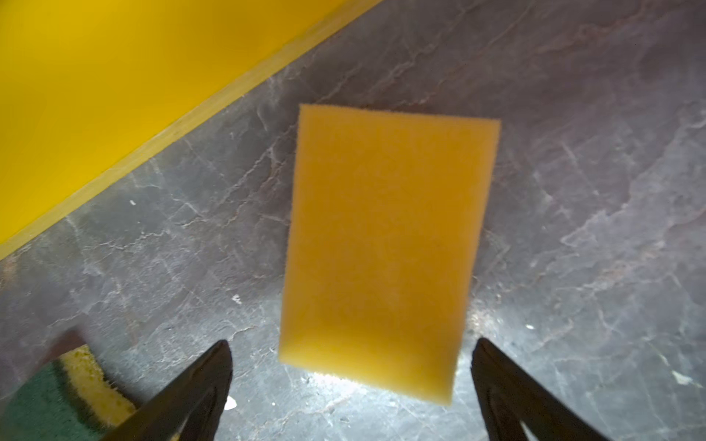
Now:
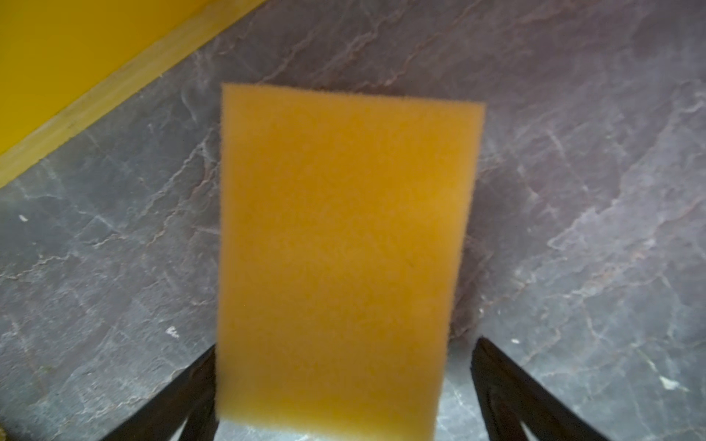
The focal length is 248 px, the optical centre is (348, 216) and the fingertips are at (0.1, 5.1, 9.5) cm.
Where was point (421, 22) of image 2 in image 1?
[451, 53]
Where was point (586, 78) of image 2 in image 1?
[596, 98]
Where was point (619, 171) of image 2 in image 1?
[628, 178]
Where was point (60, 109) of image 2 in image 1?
[173, 121]
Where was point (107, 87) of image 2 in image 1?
[207, 105]
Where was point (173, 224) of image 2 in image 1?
[244, 211]
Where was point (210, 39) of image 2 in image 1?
[282, 67]
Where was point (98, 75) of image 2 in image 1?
[202, 96]
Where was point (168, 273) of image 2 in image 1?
[237, 251]
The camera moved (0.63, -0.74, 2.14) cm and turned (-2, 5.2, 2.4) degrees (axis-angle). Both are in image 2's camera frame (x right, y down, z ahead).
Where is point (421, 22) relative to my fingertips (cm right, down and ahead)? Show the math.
Same point in image 1: (451, 53)
Lens distortion: small
With the camera's turn undone = (451, 53) rotated by (2, -5.2, -2.4) degrees = (421, 42)
Shift in y = 42 - 22 = 20 px
Pixels from centre = 42 - 216 = -174 px
Depth = (focal length * move down - pixels from centre * move ahead) / shift = (248 * (-0.74) - (-174) * 2.14) / 20 = (-183.52 - (-372.36)) / 20 = 188.84 / 20 = 9.4 cm
Right of the camera ≈ 2.8 cm
Down from the camera ≈ -6.8 cm
Offset = (right, down, depth) - fingertips = (2.8, -6.8, 9.4) - (0.1, 5.1, 9.5) = (2.7, -11.9, -0.1) cm
Between the fingers? no
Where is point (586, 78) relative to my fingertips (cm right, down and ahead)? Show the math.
Same point in image 1: (596, 98)
Lens distortion: small
With the camera's turn undone = (596, 98) rotated by (2, -5.2, -2.4) degrees = (553, 88)
Shift in x = 553 - 586 = -33 px
Pixels from centre = 553 - 348 = 205 px
Depth = (focal length * move right - pixels from centre * move ahead) / shift = (248 * 0.63 - 205 * 2.14) / (-33) = (156.24 - 438.7) / (-33) = -282.46 / (-33) = 8.6 cm
Right of the camera ≈ 8.3 cm
Down from the camera ≈ -4.5 cm
Offset = (right, down, depth) - fingertips = (8.3, -4.5, 8.6) - (0.1, 5.1, 9.5) = (8.2, -9.6, -0.9) cm
Between the fingers? no
